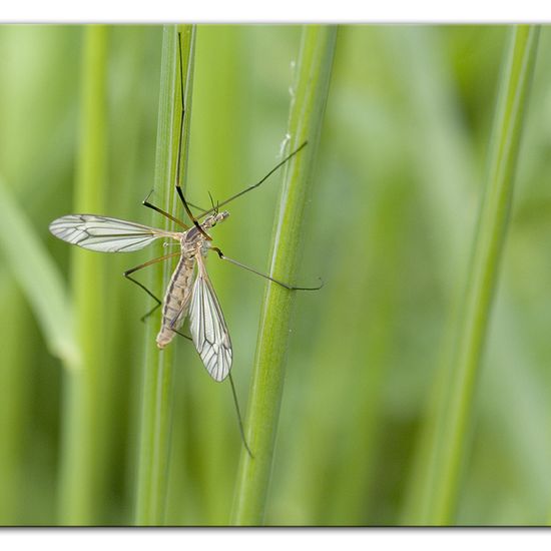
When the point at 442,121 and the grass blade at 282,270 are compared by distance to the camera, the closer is the grass blade at 282,270.
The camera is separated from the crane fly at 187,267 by 15.6 cm.
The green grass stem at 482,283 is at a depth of 14.4 cm.
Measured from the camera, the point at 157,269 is 15.2 cm away.
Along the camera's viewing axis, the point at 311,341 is 19.3 cm out.
